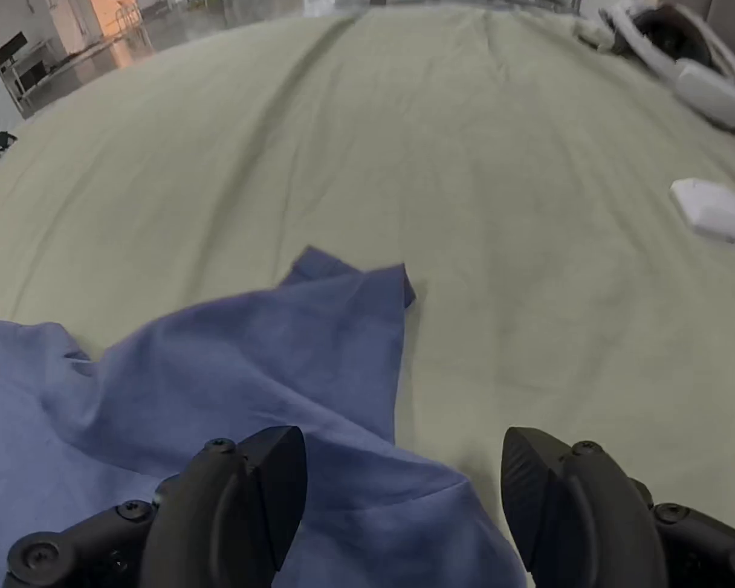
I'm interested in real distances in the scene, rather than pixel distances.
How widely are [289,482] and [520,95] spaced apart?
32.4 cm

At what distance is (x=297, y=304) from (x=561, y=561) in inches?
5.57

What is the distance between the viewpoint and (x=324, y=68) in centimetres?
30.9

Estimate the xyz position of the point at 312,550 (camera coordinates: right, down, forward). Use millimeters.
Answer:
(-30, 125, 137)

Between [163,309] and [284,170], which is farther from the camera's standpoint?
[284,170]

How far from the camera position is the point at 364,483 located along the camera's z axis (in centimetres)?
15.1

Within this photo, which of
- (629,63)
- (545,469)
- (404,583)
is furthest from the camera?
(629,63)

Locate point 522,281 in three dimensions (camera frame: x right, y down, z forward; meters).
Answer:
(0.075, -0.006, 0.156)

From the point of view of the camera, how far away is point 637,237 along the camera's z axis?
16.1cm

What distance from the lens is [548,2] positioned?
6.803ft

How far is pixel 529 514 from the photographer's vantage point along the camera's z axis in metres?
0.095

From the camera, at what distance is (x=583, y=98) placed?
24.5 centimetres

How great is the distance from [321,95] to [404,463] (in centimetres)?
29.0

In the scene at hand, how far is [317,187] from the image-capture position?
0.205 m

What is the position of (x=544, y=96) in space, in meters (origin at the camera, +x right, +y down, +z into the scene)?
(0.155, -0.178, 0.247)

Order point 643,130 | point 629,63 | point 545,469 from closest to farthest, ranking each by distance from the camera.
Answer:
point 545,469 → point 643,130 → point 629,63

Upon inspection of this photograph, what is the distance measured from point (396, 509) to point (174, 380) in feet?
0.476

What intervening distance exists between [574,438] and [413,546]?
89mm

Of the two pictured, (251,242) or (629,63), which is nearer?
(251,242)

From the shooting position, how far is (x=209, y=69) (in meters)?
0.367

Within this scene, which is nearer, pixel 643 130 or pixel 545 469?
pixel 545 469

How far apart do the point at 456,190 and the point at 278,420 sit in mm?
163

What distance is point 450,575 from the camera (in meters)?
0.122
